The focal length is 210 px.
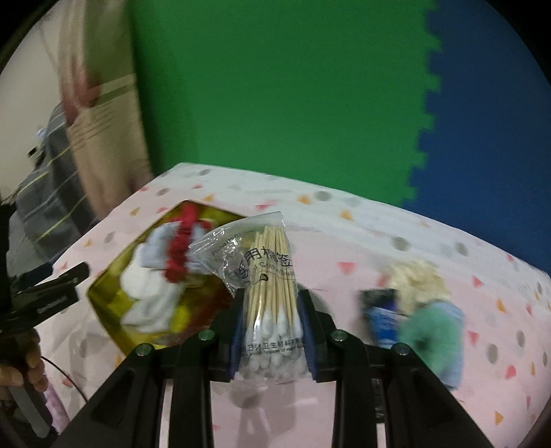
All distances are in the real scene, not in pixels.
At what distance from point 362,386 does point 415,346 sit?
16.5 cm

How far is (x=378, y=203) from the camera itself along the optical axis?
37.3 cm

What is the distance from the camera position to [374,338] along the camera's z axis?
0.18 meters

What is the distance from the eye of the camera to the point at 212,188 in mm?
455

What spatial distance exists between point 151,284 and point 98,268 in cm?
20.7

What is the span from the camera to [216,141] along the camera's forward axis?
0.50m

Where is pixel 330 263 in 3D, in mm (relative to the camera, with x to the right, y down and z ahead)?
(81, 37, 287)

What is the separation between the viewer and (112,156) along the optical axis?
0.43m

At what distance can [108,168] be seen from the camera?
435mm

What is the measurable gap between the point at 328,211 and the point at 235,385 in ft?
1.01

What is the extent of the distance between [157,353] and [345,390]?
0.07m

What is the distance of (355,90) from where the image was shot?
27.8 cm

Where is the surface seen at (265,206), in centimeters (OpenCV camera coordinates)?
(-1.3, -5.8, 39.0)

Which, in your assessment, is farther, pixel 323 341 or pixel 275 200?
pixel 275 200

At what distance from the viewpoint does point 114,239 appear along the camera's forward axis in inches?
13.95

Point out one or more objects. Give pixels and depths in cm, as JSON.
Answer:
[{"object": "dark blue packet", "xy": [382, 314], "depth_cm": 19.9}, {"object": "tin", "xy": [103, 296], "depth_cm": 23.9}, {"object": "red-and-silver wrapper", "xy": [179, 255], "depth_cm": 24.0}]

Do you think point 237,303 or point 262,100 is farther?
point 262,100

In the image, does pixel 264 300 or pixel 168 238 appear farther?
pixel 168 238
